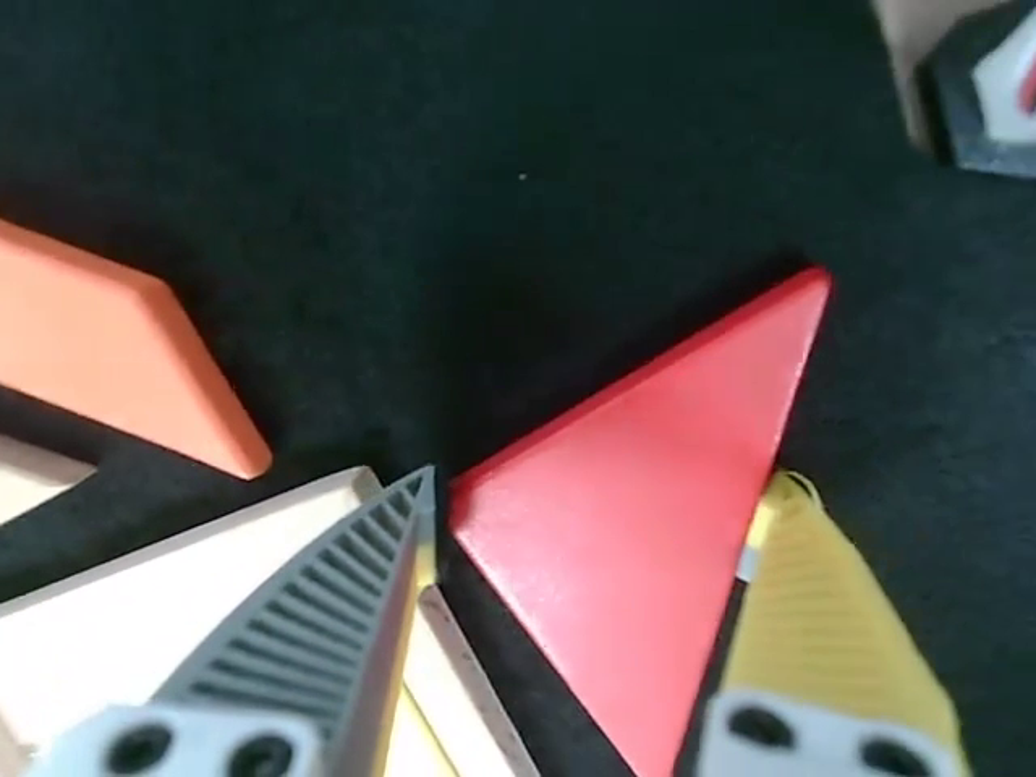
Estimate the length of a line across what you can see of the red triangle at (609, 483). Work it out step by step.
True size ≈ 3.9 cm
Opposite edges: (505, 450), (745, 528)
Apparent size = sqrt((745 - 505)^2 + (528 - 450)^2) = 252 px
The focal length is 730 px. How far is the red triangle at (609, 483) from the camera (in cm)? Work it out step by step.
Depth = focal length * true size / apparent size = 730 * 3.9 / 252 = 11.3 cm
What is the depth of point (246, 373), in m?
0.124
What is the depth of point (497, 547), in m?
0.120
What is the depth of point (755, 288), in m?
0.106
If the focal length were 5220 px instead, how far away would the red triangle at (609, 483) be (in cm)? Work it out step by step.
Depth = focal length * true size / apparent size = 5220 * 3.9 / 252 = 80.8 cm
